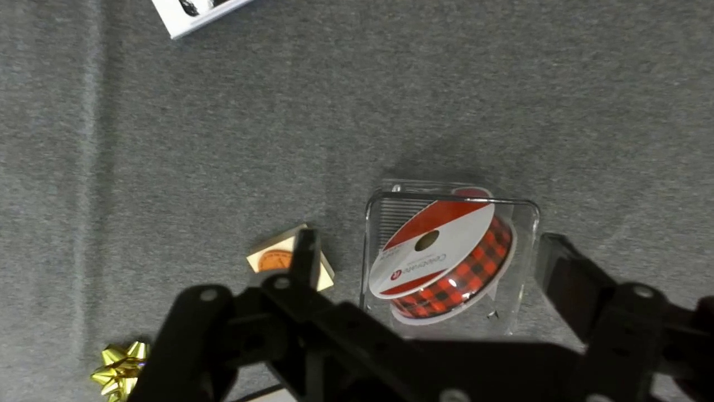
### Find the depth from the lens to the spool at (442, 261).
Its depth is about 23.2 cm.

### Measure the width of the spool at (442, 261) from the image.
Close to 8.4 cm.

